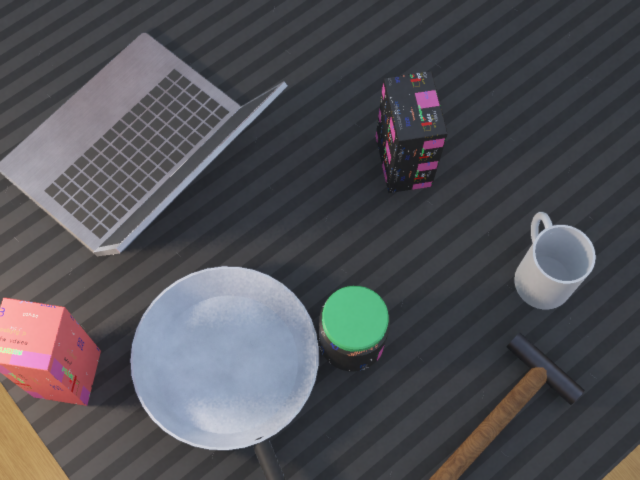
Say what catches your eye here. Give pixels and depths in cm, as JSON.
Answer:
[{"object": "mug", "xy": [557, 260], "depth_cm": 126.9}, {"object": "box", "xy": [410, 131], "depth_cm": 116.4}]

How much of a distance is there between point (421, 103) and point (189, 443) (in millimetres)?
518

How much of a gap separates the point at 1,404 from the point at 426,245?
47.94 inches

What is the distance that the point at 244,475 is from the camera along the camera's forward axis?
3.815 feet

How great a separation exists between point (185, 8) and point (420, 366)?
65.8 centimetres

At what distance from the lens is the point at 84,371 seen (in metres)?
1.156

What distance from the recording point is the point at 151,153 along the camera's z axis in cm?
131.3

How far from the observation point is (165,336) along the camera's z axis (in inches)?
48.17

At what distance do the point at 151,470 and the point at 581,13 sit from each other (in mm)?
930

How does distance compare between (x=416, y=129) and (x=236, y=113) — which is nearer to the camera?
(x=416, y=129)

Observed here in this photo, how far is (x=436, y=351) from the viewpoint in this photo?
4.019ft

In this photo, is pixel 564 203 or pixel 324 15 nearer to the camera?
pixel 564 203

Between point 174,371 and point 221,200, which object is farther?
point 221,200

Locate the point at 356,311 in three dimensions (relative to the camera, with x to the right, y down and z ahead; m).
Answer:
(0.045, 0.088, 1.131)

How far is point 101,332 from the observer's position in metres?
1.229

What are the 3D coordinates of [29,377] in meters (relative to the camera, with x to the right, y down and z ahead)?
(-0.337, 0.160, 1.066)

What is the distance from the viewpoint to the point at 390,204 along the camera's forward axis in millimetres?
1303

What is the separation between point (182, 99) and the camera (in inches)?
52.98
